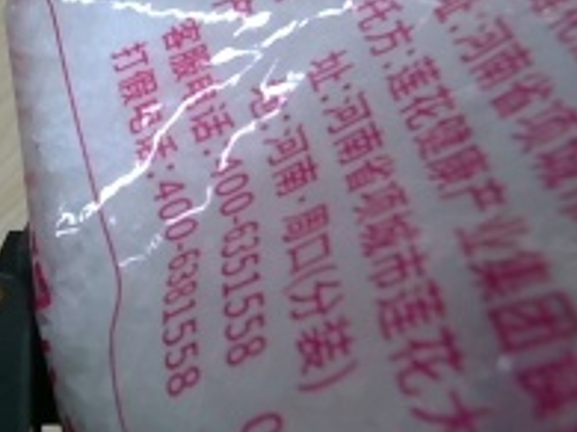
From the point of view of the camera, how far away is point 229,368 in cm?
7.1

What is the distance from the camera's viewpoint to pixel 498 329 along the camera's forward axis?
0.065 m

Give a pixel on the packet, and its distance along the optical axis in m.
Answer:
[430, 184], 0.076 m

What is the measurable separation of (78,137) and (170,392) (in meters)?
0.038

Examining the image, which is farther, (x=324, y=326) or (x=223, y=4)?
(x=223, y=4)

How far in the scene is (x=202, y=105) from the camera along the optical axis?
0.087 metres

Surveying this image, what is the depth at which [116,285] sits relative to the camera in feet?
0.259

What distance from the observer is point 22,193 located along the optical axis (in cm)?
23.1

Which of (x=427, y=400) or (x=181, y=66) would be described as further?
(x=181, y=66)

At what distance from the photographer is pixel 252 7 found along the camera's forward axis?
90 millimetres

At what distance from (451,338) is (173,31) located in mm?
56

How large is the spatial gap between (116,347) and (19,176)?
7.20 inches

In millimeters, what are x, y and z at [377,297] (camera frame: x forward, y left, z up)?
(70, -9, -8)

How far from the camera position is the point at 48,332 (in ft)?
0.256

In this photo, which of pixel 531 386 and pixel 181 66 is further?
pixel 181 66

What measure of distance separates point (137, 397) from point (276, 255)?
0.075ft

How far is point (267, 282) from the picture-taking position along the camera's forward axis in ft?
0.244

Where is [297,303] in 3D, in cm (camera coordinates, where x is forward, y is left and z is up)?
(7.2, -0.1, -1.0)
